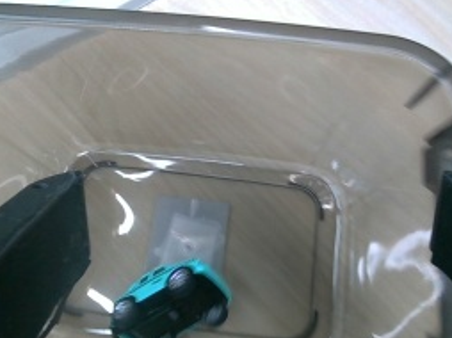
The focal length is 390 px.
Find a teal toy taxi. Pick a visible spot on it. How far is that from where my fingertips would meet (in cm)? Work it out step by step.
Where the fingertips would meet: pixel (256, 182), depth: about 11.2 cm
Teal toy taxi: pixel (177, 297), depth: about 21.8 cm
Ahead = object depth - fingertip depth = 21.8 - 11.2 = 10.6 cm
Right of the fingertips: about -3.6 cm
Down from the fingertips: about 7.2 cm
Total distance = sqrt(ahead^2 + right^2 + down^2) = sqrt(10.6^2 + (-3.6)^2 + 7.2^2) = 13.3 cm
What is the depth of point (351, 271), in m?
0.250
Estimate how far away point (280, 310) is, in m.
0.244
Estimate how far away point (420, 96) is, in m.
0.160
